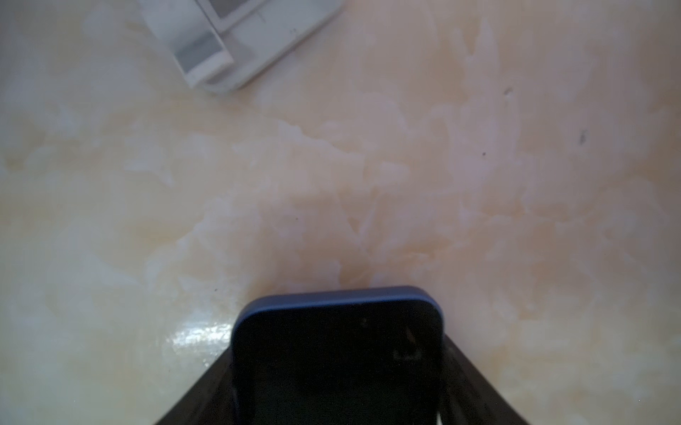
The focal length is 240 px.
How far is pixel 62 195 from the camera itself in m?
0.089

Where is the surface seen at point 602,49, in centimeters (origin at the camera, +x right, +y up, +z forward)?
(11.2, 6.5, 10.1)

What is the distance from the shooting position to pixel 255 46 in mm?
89

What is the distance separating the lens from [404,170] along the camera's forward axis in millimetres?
98

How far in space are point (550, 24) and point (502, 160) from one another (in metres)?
0.055

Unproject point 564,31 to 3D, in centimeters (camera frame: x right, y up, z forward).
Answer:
(9.5, 7.1, 9.9)

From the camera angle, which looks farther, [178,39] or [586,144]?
[586,144]

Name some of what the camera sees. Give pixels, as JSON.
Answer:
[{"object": "black screen", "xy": [337, 353]}]

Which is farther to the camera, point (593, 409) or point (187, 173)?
point (593, 409)

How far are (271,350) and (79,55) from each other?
121 mm

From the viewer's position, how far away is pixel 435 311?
0.086 m

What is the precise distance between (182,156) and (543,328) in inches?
6.67

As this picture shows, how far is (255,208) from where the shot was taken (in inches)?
3.74

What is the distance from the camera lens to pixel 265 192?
95 millimetres

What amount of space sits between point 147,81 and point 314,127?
6.4 centimetres

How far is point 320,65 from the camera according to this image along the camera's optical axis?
93 mm

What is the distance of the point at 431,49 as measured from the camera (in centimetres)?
9.6
